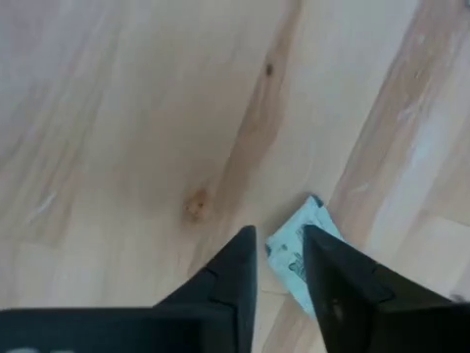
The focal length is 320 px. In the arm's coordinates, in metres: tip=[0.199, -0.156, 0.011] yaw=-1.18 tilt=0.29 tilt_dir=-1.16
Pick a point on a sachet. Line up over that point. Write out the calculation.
Sachet: at (294, 257)
Going straight down, the gripper lands at: (264, 217)
Gap right in the picture: about 0.011 m
Gap up in the picture: about -0.018 m
Picture right, in the arm's axes = (cos(yaw), sin(yaw)) = (cos(-1.18), sin(-1.18)) = (0.381, -0.925)
Picture up, in the arm's axes = (-sin(yaw), cos(yaw)) = (0.925, 0.381)
Move = gap right * picture right + gap up * picture up = 0.011 * (0.381, -0.925) + (-0.018) * (0.925, 0.381) = (-0.012, -0.017) m
New position = tip + move = (0.199, -0.156) + (-0.012, -0.017) = (0.187, -0.173) m
Distance to move = sqrt((-0.012)^2 + (-0.017)^2) = 0.021 m
Lined up to begin with (within 0.02 m)? 0.021 >= 0.02, so no
